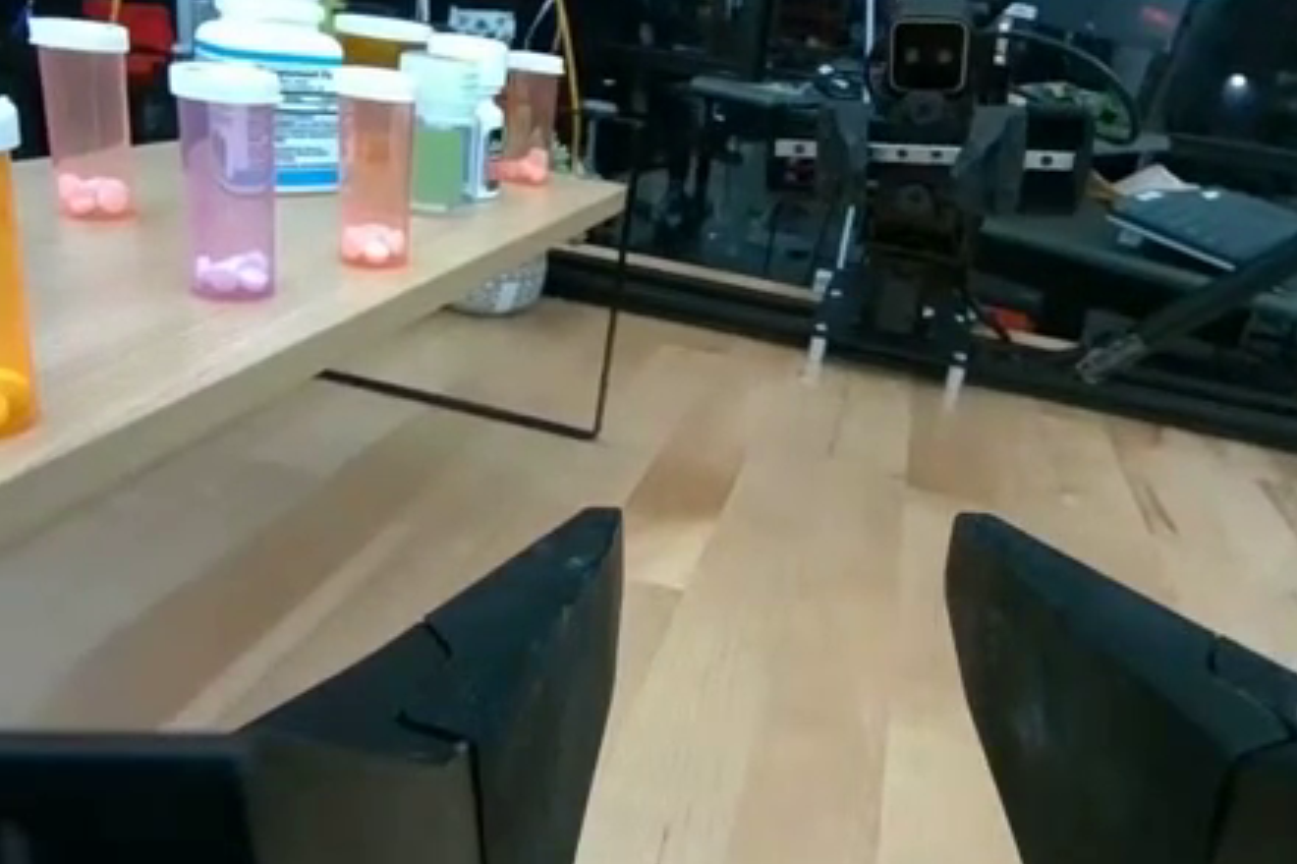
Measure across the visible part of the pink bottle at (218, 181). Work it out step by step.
Real size ≈ 2.4 cm
Edge pixels: (184, 181), (272, 181)
Size in the image = 272 - 184 = 88 px
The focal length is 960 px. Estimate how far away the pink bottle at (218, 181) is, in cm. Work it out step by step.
Distance from the camera = focal length · real size / size in the image = 960 · 2.4 / 88 = 26.2 cm
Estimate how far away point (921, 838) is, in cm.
34.0
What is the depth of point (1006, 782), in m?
0.090
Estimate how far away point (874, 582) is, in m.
0.483
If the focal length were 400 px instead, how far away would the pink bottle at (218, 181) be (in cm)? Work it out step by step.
Distance from the camera = focal length · real size / size in the image = 400 · 2.4 / 88 = 10.9 cm
